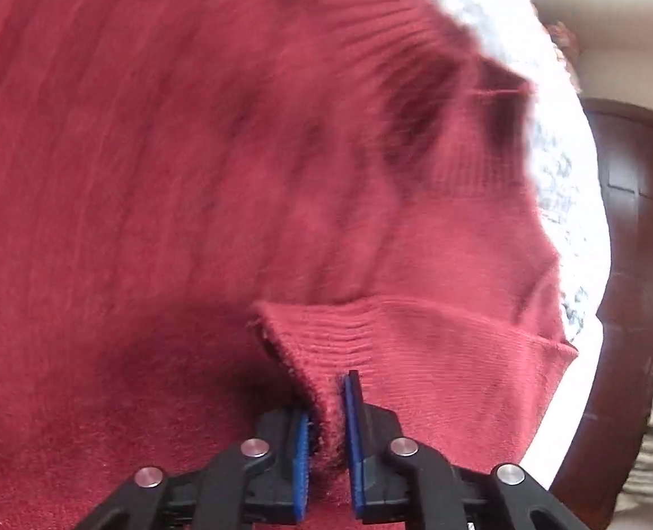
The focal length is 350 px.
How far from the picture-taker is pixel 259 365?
117 millimetres

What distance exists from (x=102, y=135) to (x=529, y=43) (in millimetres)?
272

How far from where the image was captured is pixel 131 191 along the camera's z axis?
0.262 feet

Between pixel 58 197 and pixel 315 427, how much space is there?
96 mm

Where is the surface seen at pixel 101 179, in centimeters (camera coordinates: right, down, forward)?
(-5.8, -2.3, 7.4)

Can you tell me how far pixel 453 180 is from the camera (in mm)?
160

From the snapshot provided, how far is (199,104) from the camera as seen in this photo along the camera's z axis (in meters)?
0.087

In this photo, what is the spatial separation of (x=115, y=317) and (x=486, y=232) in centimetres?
18.8

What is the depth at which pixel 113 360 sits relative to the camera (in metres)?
0.086

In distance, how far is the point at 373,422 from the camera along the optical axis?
0.291ft

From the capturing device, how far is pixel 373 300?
0.483ft

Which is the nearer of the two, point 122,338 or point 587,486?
point 122,338

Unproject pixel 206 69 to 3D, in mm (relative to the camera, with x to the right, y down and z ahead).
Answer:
(-35, -58, 85)

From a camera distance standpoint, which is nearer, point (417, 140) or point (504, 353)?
point (417, 140)

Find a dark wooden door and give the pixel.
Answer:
(633, 259)

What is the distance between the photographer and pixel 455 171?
15.8cm

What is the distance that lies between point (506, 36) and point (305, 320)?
21.4cm

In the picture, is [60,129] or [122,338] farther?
[122,338]
